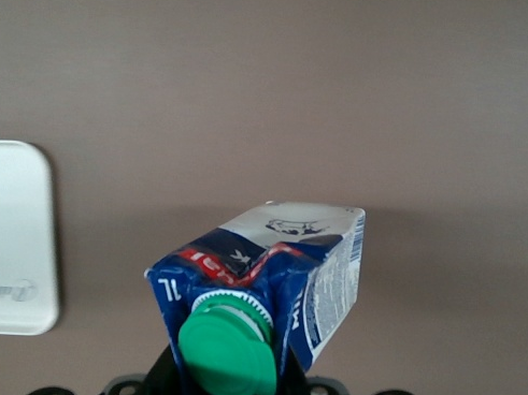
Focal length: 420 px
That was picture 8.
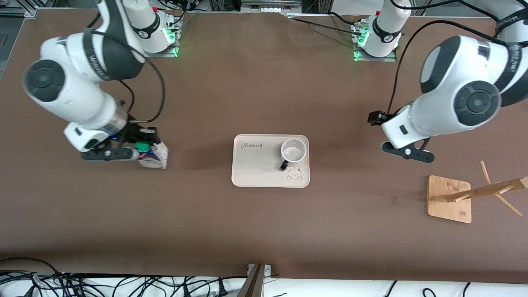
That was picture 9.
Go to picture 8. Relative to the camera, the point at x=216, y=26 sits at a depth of 16.6 inches.
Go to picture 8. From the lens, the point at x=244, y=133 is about 17.2 inches away.
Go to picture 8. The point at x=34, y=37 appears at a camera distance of 16.8 inches.
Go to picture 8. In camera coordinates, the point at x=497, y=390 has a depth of 18.7 inches.
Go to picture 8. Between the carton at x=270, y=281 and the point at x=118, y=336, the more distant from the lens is the point at x=118, y=336.
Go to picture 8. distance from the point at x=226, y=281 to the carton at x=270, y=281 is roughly 0.6 inches
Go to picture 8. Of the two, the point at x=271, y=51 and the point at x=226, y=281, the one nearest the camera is the point at x=226, y=281.
